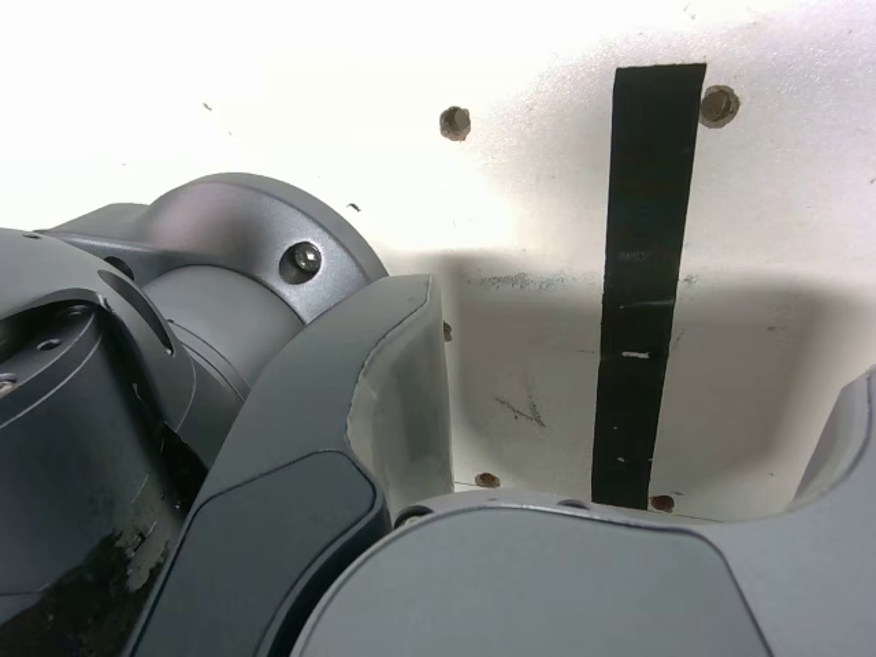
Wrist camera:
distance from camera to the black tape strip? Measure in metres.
0.129 meters.
